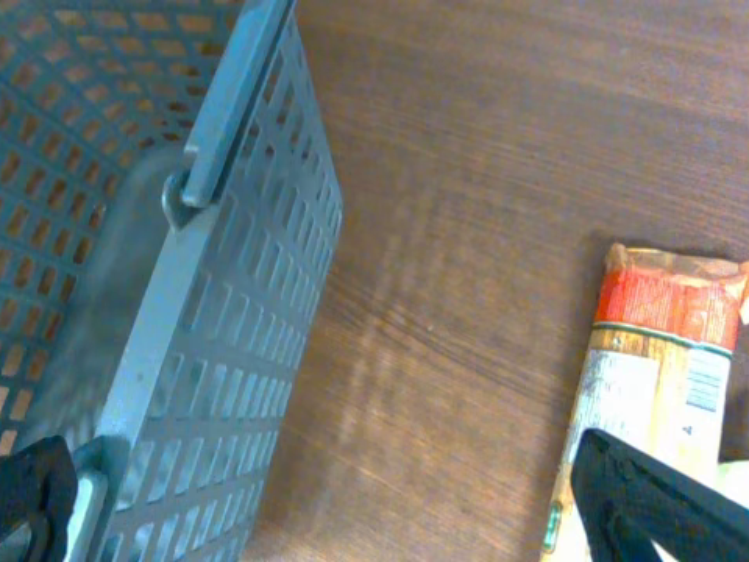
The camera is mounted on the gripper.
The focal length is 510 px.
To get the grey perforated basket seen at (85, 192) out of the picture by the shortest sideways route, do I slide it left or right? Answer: Left
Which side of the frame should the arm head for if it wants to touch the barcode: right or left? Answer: Right
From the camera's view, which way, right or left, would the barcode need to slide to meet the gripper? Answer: Left
